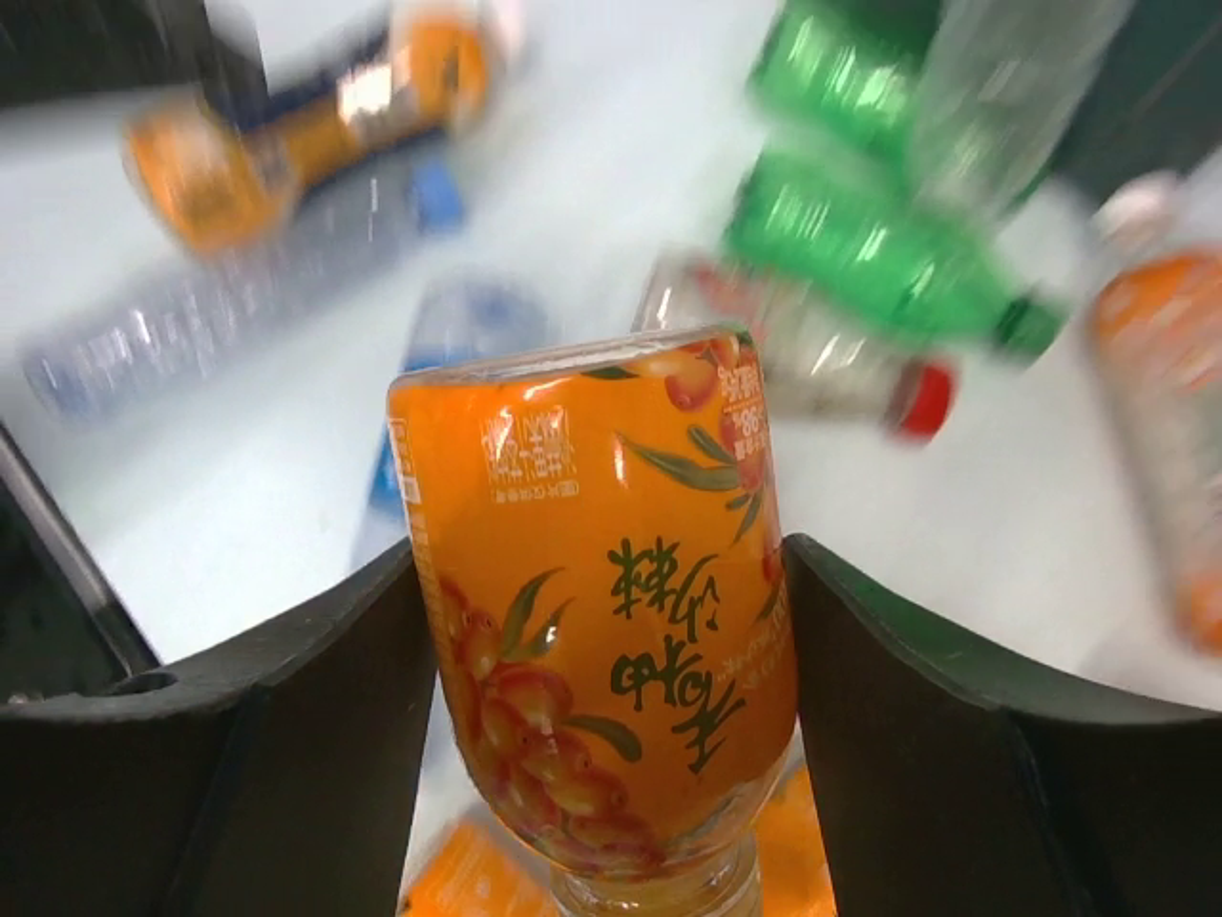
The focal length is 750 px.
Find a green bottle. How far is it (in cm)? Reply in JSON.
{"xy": [902, 266], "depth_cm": 34.8}
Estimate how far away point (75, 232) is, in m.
0.435
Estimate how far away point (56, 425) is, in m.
0.394
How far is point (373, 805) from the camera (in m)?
0.102
